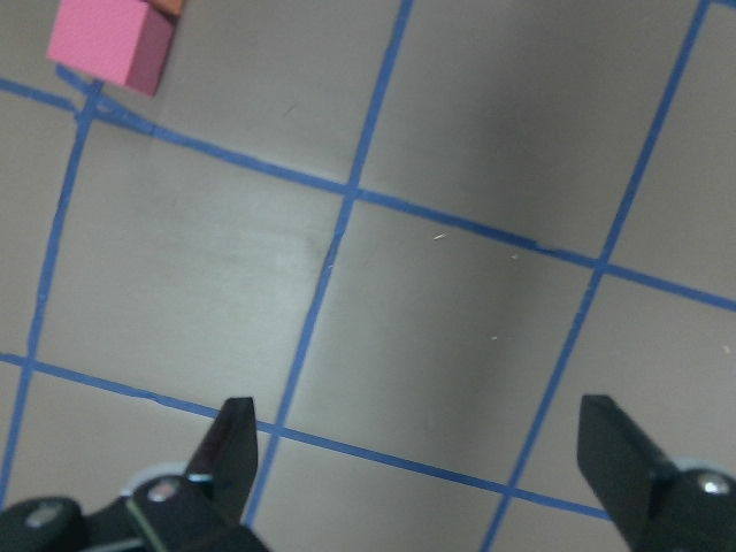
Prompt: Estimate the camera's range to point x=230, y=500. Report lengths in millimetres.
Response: 120 mm

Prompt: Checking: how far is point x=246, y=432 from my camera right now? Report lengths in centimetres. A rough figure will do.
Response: 14 cm

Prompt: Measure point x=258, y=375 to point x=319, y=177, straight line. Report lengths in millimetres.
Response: 193 mm

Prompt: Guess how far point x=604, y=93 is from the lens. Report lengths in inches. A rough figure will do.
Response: 18 in

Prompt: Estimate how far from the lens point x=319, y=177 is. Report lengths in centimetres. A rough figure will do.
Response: 47 cm

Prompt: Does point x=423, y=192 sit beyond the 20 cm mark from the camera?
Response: Yep

